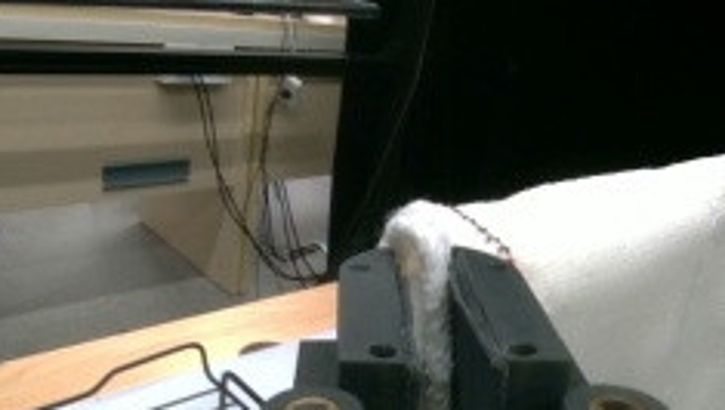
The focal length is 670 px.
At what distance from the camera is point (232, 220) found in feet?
5.815

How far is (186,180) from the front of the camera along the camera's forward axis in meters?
1.634

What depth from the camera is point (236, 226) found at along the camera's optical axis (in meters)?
1.783

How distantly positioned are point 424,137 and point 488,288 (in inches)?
58.33

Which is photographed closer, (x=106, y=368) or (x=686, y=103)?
(x=106, y=368)

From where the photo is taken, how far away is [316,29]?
1.710m

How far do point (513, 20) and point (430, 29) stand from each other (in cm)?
18.1

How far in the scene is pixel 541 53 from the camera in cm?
144.9

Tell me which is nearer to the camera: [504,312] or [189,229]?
[504,312]

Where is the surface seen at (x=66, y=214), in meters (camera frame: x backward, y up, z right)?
(-2.169, -0.032, -0.964)

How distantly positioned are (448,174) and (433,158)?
61 mm

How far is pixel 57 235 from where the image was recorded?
2.019 meters

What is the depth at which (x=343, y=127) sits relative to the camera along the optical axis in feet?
5.036

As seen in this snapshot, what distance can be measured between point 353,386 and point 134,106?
1.509m

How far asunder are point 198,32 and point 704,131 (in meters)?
1.036

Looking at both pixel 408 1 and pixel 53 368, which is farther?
pixel 408 1

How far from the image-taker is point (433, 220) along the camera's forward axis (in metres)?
0.109

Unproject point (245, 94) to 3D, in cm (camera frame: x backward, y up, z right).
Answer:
(-164.2, 26.4, -28.3)

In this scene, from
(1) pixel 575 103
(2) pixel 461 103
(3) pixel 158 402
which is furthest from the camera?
(2) pixel 461 103

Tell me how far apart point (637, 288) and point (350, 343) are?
80 mm

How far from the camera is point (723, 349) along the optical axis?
0.542 ft

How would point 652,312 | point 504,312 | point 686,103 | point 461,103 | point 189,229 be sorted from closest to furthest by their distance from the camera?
point 504,312, point 652,312, point 686,103, point 461,103, point 189,229

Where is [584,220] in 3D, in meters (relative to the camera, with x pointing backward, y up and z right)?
(-0.128, -0.003, 0.042)
